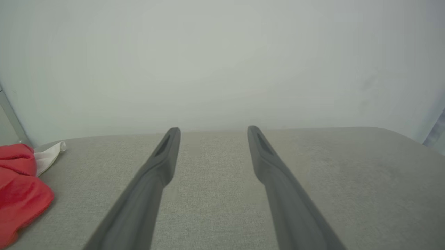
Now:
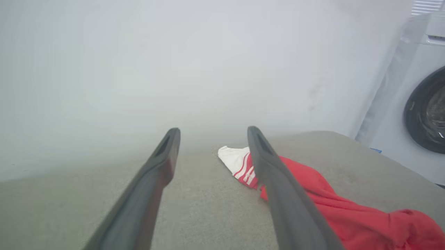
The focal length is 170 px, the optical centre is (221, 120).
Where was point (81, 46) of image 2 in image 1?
[133, 39]
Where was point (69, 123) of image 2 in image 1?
[125, 104]
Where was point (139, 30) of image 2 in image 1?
[178, 21]
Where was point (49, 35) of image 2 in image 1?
[110, 32]
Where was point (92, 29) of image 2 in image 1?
[141, 24]
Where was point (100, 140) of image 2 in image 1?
[149, 119]
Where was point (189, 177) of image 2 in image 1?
[214, 149]
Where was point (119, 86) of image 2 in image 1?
[162, 73]
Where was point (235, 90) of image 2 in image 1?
[269, 74]
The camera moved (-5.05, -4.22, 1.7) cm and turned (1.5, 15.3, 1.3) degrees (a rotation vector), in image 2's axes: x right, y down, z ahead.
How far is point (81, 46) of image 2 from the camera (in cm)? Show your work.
In image 1: (133, 39)
Lens distortion: too large to triangulate
Estimated depth ≈ 42.0 cm
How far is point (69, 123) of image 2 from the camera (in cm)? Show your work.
In image 1: (125, 104)
Lens distortion: too large to triangulate
Estimated depth ≈ 47.7 cm
